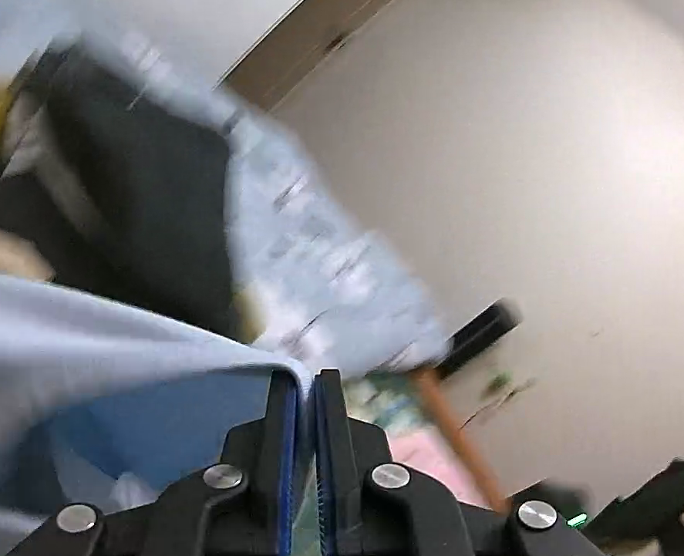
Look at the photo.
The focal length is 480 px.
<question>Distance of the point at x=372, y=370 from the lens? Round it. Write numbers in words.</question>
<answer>ninety-four centimetres</answer>
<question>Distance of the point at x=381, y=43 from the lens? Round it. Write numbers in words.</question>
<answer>two hundred seventy-seven centimetres</answer>
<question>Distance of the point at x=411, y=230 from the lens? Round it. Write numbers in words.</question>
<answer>two hundred forty-eight centimetres</answer>
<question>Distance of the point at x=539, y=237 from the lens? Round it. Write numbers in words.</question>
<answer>two hundred fourteen centimetres</answer>
